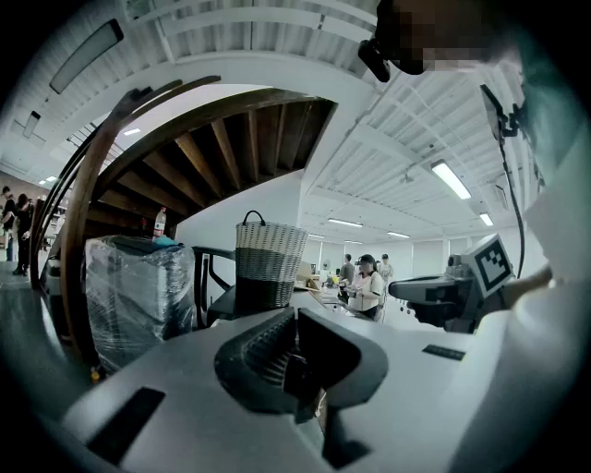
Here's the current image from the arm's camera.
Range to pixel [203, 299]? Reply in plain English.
Approximately 1.22 metres.
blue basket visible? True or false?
False.
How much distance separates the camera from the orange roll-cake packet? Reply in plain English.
No orange roll-cake packet in view, so I can't say.
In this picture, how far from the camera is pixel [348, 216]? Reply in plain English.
The camera is 4.18 metres from pixel [348, 216].
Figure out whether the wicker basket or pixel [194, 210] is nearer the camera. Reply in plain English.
Closer: the wicker basket
